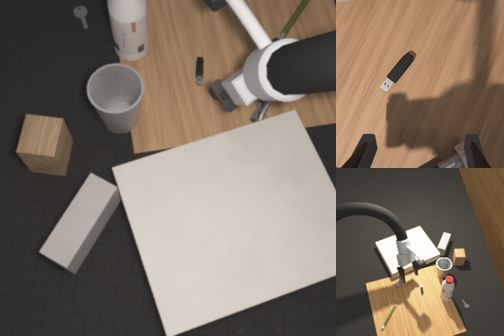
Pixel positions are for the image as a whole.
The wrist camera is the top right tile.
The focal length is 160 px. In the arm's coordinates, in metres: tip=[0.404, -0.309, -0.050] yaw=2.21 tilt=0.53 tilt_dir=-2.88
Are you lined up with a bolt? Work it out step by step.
Bolt: pixel (452, 162)
Where the gripper would land: (414, 126)
Offset right in the picture ≈ 0.035 m
Offset up in the picture ≈ -0.031 m
Picture right, in the arm's axes = (cos(yaw), sin(yaw)) = (cos(2.21), sin(2.21)) = (-0.597, 0.803)
Picture up, in the arm's axes = (-sin(yaw), cos(yaw)) = (-0.803, -0.597)
Move = offset right × picture right + offset up × picture up = 0.035 × (-0.597, 0.803) + (-0.031) × (-0.803, -0.597) = (0.004, 0.047) m
New position = tip + move = (0.404, -0.309) + (0.004, 0.047) = (0.408, -0.262) m
Distance to move = √(0.004² + 0.047²) = 0.047 m
Lined up (within 0.02 m)? 0.047 ≥ 0.02, so no
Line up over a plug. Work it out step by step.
Plug: pixel (397, 71)
Where the gripper would land: (414, 126)
Offset right in the picture ≈ -0.017 m
Offset up in the picture ≈ 0.055 m
Picture right, in the arm's axes = (cos(yaw), sin(yaw)) = (cos(2.21), sin(2.21)) = (-0.597, 0.803)
Picture up, in the arm's axes = (-sin(yaw), cos(yaw)) = (-0.803, -0.597)
Move = offset right × picture right + offset up × picture up = -0.017 × (-0.597, 0.803) + 0.055 × (-0.803, -0.597) = (-0.034, -0.046) m
New position = tip + move = (0.404, -0.309) + (-0.034, -0.046) = (0.370, -0.355) m
Distance to move = √((-0.034)² + (-0.046)²) = 0.057 m
Already lined up (within 0.02 m)? 0.057 ≥ 0.02, so no
